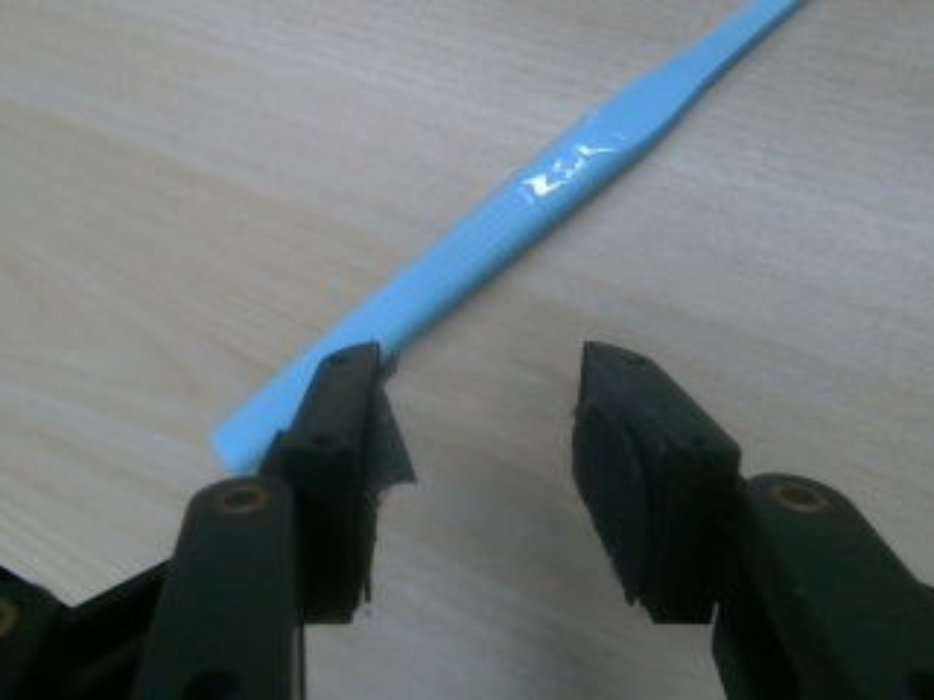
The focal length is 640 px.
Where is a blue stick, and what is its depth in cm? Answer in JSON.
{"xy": [506, 220], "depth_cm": 12.5}
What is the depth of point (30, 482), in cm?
16.5
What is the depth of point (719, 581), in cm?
7.1
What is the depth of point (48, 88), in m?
0.16
